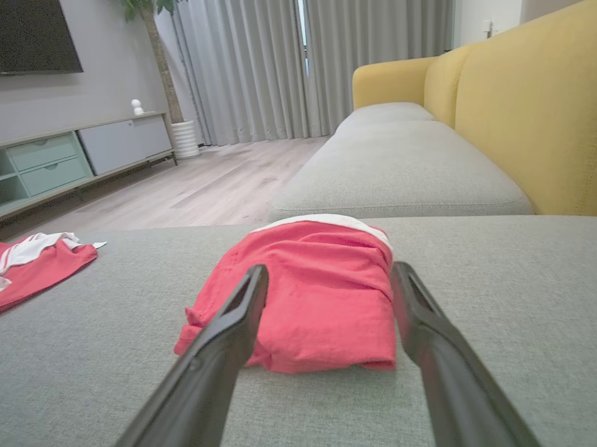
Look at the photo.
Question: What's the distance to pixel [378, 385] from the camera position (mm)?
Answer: Pixel [378, 385] lies at roughly 191 mm from the camera.

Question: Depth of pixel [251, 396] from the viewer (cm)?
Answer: From the viewpoint of this photo, pixel [251, 396] is 20.1 cm away.

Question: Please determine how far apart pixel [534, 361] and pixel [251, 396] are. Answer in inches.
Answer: Straight-line distance, pixel [534, 361] to pixel [251, 396]: 7.6 in.

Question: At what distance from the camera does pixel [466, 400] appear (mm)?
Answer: In this image, the depth of pixel [466, 400] is roughly 55 mm.

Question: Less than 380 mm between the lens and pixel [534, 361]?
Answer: Yes.

